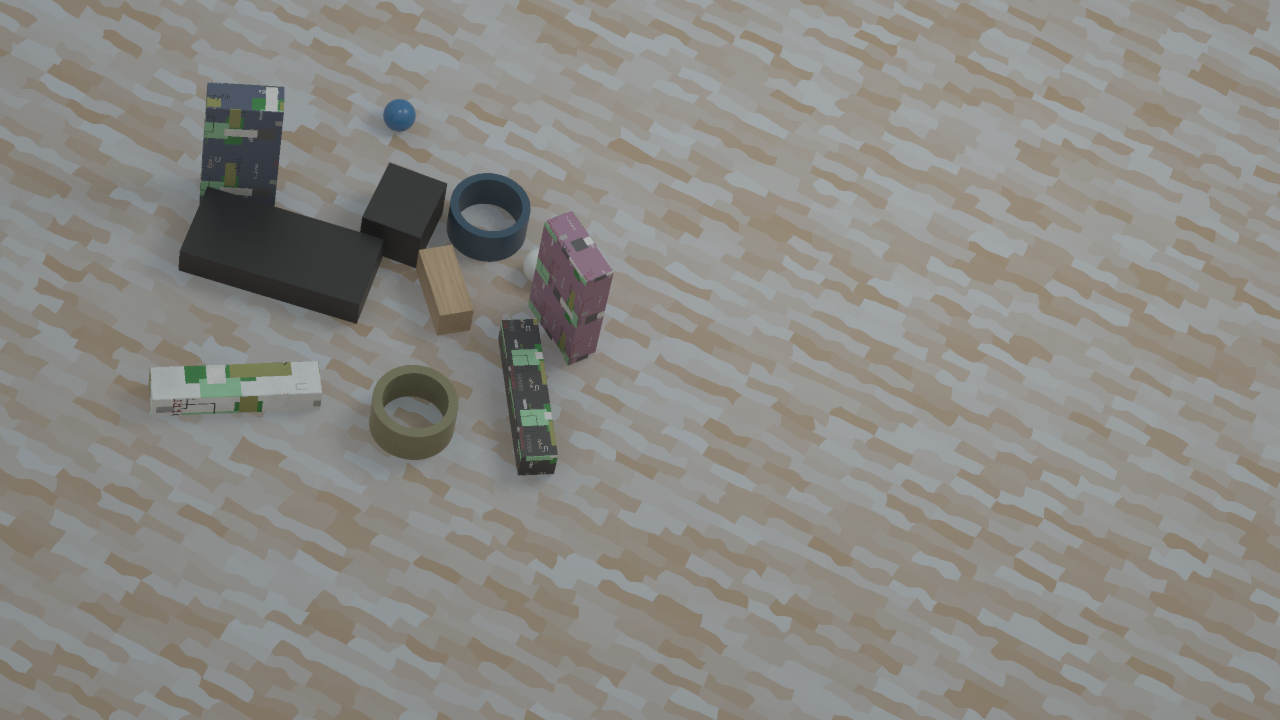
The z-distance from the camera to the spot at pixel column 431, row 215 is 4.40 m.
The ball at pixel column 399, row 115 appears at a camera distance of 4.51 m.
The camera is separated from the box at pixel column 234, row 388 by 4.26 m.
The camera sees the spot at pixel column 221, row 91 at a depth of 4.31 m.
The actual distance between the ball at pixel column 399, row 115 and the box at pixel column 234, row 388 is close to 0.45 m.
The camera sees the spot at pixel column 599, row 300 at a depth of 4.30 m.
